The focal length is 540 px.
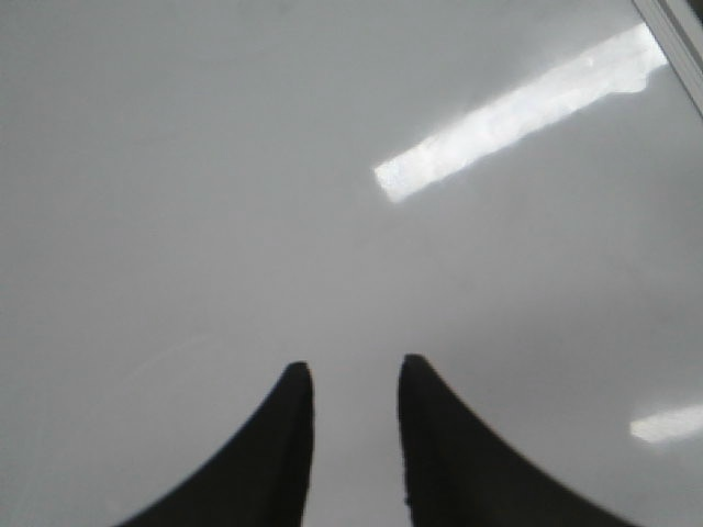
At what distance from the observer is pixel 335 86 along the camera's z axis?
1.100 ft

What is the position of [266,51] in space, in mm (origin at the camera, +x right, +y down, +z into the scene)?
(-60, -134, 361)

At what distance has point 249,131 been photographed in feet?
1.162

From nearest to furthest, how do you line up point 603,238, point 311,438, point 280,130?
point 311,438 → point 603,238 → point 280,130

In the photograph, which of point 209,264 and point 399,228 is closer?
point 399,228

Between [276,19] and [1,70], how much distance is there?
27.4 cm

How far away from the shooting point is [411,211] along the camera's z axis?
0.303 m

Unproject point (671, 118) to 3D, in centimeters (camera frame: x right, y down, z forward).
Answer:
(15.4, -6.5, 26.5)

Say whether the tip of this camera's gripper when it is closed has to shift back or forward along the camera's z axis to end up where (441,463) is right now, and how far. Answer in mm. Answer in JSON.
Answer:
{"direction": "back", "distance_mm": 41}

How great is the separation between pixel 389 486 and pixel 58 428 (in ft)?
0.766

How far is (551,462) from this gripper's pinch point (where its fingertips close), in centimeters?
17.7

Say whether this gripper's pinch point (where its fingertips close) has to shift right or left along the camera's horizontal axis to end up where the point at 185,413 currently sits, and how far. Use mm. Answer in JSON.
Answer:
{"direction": "left", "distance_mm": 105}

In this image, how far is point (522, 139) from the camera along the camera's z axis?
0.288 m

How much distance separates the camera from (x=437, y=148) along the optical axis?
0.304 meters

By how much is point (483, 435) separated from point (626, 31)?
10.49 inches

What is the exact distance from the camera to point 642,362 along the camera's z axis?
0.249 m

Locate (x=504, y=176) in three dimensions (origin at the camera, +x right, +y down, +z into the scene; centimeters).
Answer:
(8.0, -4.1, 28.9)

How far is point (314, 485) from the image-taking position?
0.292m

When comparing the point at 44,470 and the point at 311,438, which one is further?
the point at 44,470

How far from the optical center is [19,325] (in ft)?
1.312

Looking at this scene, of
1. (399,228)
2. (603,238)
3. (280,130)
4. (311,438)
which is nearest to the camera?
(311,438)

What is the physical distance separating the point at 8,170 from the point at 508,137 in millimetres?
393

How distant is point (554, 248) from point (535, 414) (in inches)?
3.24

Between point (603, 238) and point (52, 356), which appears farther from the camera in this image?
point (52, 356)

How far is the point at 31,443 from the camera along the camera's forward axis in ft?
1.218

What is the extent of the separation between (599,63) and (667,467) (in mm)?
197

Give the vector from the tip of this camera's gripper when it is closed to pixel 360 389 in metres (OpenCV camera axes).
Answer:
(0.002, 0.043, 0.177)
